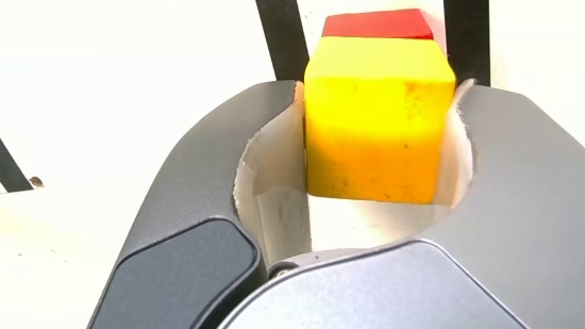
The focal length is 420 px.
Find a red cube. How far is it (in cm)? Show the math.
Position in the image: (379, 25)
Opposite edges: (324, 23), (428, 23)
Apparent size = 428 − 324 = 104 px
Real size ≈ 4.1 cm
Depth = focal length × real size ÷ apparent size = 420 × 4.1 ÷ 104 = 16.6 cm
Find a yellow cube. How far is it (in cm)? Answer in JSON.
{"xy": [377, 118], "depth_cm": 10.5}
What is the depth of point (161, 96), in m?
0.213
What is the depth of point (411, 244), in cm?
6.2
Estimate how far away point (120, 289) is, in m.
0.065
